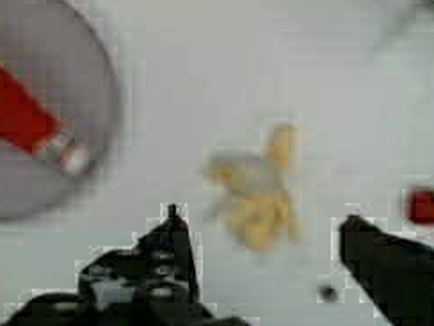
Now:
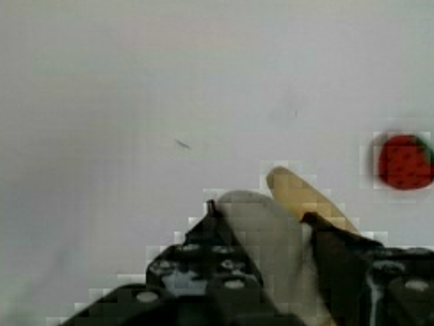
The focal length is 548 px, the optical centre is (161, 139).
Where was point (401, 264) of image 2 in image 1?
on the gripper
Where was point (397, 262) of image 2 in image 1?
on the gripper
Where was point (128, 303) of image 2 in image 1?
on the gripper
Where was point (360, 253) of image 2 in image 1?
on the gripper
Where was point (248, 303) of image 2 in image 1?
on the gripper
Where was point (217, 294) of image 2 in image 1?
on the gripper
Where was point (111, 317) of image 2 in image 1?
on the gripper
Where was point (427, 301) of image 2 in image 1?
on the gripper
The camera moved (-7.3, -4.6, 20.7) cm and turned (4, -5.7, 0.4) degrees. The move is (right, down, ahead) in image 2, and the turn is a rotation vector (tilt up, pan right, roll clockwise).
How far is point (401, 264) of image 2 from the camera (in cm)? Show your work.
Same point in image 1: it moves with the camera, so can't triangulate
Estimated depth ≈ 12.5 cm
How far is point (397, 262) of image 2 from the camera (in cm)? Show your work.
Same point in image 1: it moves with the camera, so can't triangulate
Estimated depth ≈ 12.7 cm
